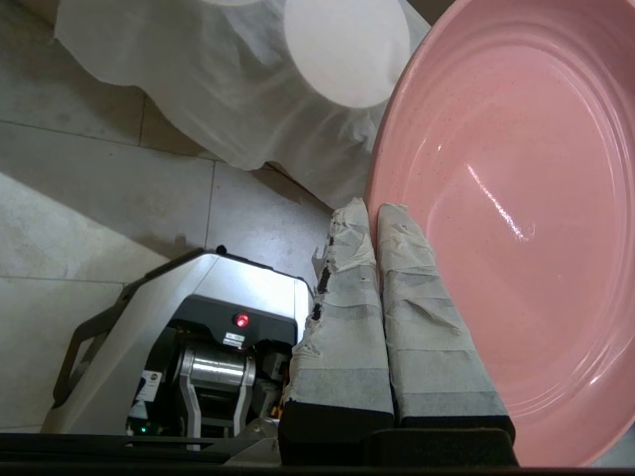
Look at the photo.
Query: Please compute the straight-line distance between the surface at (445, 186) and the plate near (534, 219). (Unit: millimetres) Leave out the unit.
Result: 51
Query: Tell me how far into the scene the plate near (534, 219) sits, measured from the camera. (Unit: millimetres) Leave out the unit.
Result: 187
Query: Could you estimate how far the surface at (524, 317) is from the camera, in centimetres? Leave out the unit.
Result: 18.6
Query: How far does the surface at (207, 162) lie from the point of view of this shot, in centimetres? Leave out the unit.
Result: 109.9
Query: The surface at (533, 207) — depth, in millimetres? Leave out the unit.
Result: 186
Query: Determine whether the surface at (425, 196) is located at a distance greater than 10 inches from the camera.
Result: No
